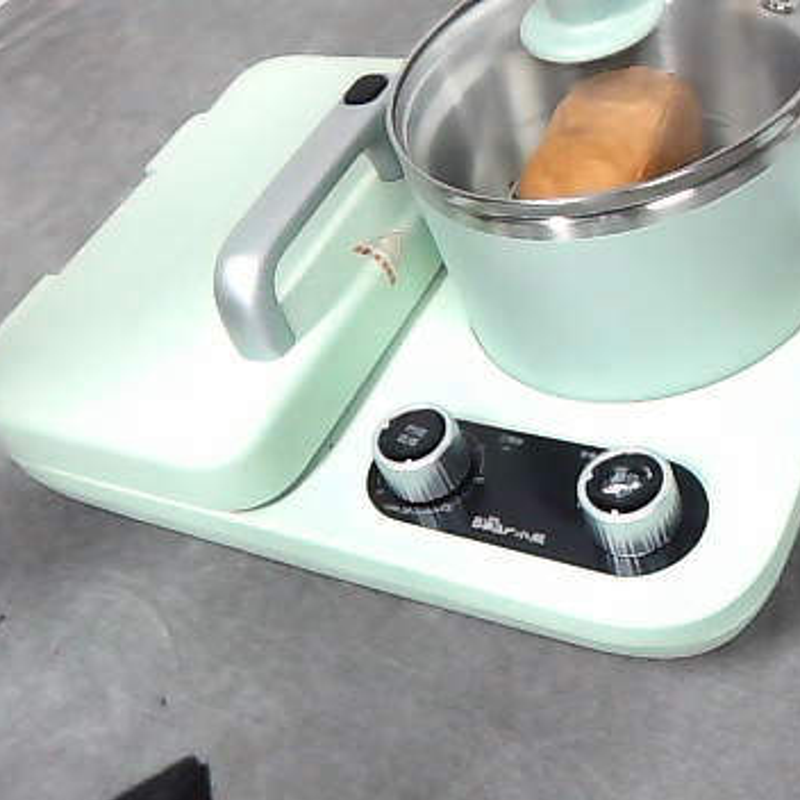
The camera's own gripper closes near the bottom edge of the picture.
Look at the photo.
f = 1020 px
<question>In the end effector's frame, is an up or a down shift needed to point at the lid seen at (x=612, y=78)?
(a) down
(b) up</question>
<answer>b</answer>
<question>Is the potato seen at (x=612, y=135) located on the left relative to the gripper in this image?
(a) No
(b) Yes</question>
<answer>a</answer>
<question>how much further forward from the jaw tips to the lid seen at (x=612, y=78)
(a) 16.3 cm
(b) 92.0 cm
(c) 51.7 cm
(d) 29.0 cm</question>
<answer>d</answer>
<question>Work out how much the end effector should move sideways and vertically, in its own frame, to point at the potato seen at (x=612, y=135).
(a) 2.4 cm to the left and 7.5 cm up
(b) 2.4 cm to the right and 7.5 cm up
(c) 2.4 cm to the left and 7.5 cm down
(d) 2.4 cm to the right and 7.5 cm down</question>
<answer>b</answer>
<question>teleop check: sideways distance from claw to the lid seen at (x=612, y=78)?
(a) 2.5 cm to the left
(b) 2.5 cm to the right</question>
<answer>b</answer>
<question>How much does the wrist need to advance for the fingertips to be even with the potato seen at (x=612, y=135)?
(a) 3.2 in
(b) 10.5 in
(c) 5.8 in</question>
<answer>b</answer>
